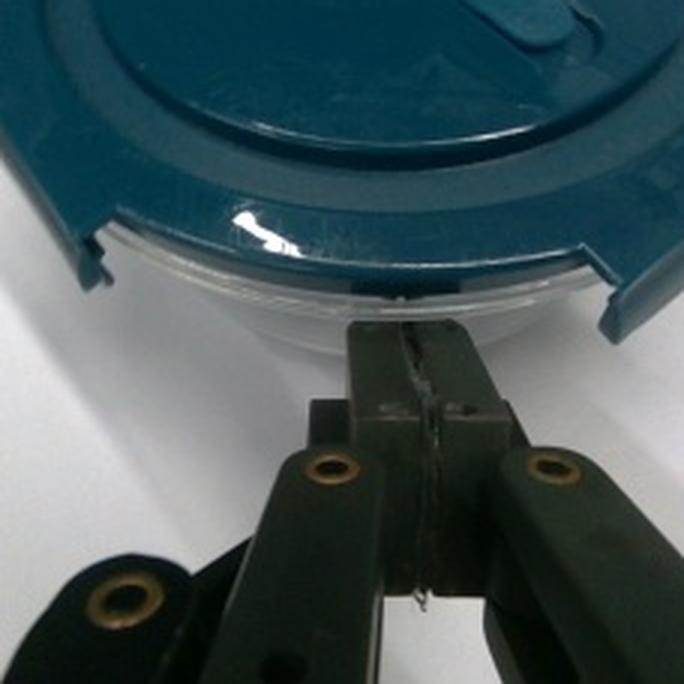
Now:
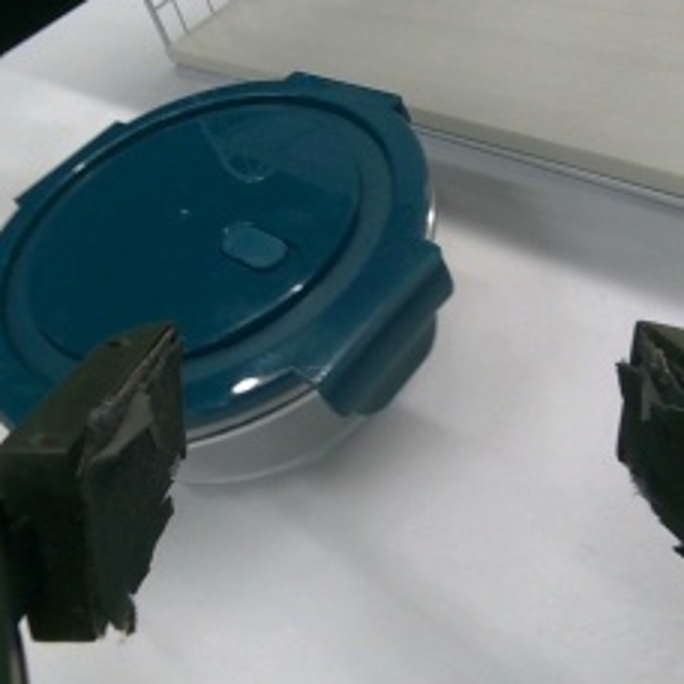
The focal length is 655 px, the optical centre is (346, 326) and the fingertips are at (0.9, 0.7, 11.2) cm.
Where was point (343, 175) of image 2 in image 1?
out of view
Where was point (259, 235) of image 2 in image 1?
out of view
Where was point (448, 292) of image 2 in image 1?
out of view
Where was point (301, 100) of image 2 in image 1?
out of view
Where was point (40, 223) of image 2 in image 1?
out of view
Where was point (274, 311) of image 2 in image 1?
[545, 129]
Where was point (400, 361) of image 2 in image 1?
out of view
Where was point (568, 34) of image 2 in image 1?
out of view
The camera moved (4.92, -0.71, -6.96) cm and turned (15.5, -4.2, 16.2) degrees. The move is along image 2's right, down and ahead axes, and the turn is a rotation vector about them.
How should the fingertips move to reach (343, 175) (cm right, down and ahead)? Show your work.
Same point in image 1: out of view, so can't triangulate
Depth ≈ 19.7 cm
Right of the camera = (x - centre x) × depth / focal length = (343 - 346) × 19.7 / 655 = -0.1 cm
Down from the camera = (y - centre y) × depth / focal length = (175 - 326) × 19.7 / 655 = -4.5 cm
Offset = (right, down, depth) - fingertips = (-0.1, -4.5, 19.7) - (0.9, 0.7, 11.2) = (-1.0, -5.2, 8.5) cm
Between the fingers? no
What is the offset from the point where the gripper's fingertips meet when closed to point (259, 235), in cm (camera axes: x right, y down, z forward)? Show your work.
Same point in image 1: out of view, so can't triangulate
Depth ≈ 18.7 cm
Right of the camera = (x - centre x) × depth / focal length = (259 - 346) × 18.7 / 655 = -2.5 cm
Down from the camera = (y - centre y) × depth / focal length = (235 - 326) × 18.7 / 655 = -2.6 cm
Offset = (right, down, depth) - fingertips = (-2.5, -2.6, 18.7) - (0.9, 0.7, 11.2) = (-3.4, -3.3, 7.5) cm
Between the fingers? no
